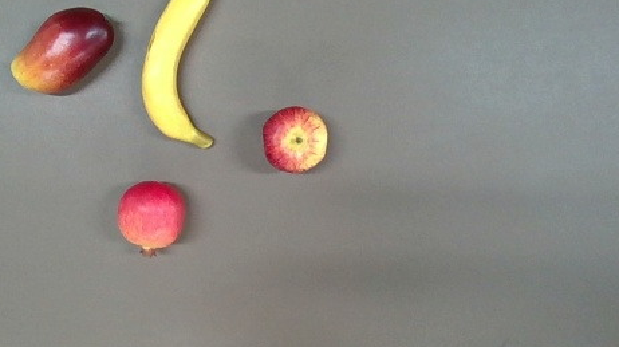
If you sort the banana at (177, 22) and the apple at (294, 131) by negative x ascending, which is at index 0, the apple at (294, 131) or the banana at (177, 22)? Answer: the apple
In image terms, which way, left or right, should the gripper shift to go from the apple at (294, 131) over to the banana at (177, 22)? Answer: left
